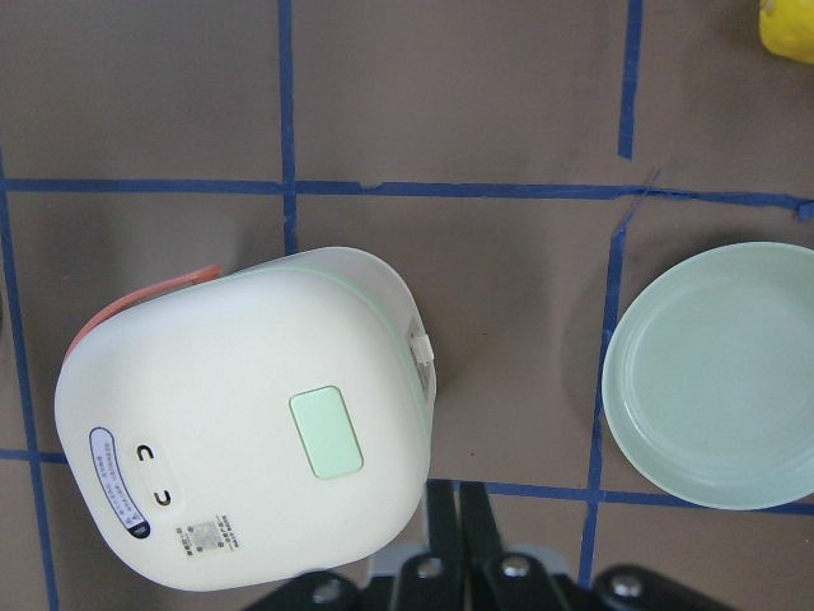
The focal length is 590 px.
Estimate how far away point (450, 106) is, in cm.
42.1
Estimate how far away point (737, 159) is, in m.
0.41
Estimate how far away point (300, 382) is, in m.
0.28
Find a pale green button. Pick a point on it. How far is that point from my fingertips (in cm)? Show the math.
Where the fingertips would meet: pixel (454, 522), depth ≈ 16.0 cm
Pale green button: pixel (321, 414), depth ≈ 28.0 cm
Forward = object depth − fingertip depth = 28.0 − 16.0 = 12.0 cm
Right of the fingertips ≈ -5.5 cm
Down from the fingertips ≈ -0.6 cm
Straight-line distance = √(forward² + right² + down²) = √(12.0² + (-5.5)² + (-0.6)²) = 13.2 cm
